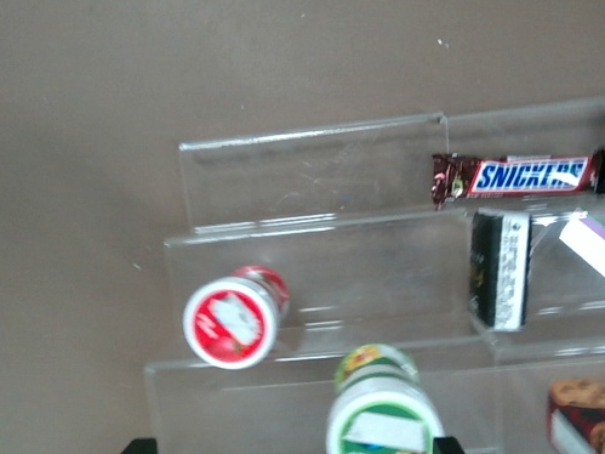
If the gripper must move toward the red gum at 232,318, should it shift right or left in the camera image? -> left
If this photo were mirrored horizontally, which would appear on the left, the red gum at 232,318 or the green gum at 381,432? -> the green gum
